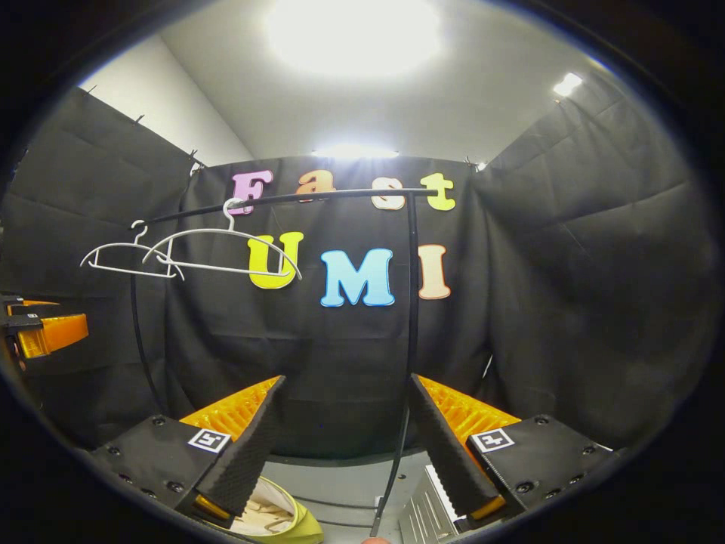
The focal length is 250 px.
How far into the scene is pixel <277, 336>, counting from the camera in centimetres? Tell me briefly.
105.2 cm or so.

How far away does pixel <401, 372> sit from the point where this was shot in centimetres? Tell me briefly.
Estimated at 106.3 cm.

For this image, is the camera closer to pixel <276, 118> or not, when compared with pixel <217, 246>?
No.

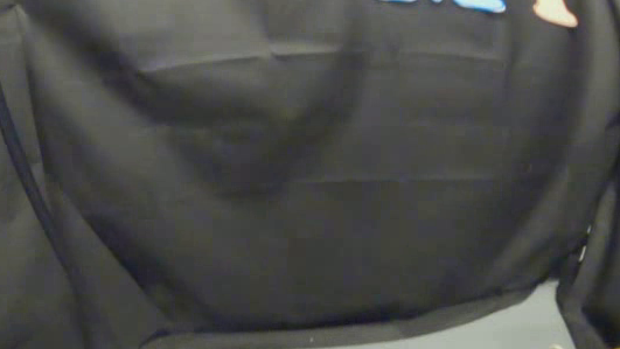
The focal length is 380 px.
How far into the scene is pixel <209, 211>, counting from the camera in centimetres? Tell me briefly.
90.9 cm or so.

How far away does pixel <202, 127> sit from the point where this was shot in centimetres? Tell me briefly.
Estimated at 84.3 cm.

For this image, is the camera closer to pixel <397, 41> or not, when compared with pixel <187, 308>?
Yes.

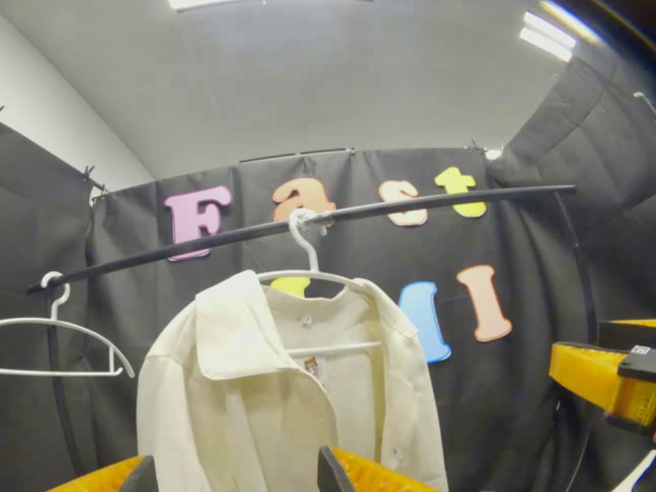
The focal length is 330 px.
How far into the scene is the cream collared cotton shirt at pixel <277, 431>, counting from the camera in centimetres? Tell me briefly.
28.4 cm or so.

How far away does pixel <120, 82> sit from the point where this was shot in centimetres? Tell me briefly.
Estimated at 188.6 cm.

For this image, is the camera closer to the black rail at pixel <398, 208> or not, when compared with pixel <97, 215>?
Yes.

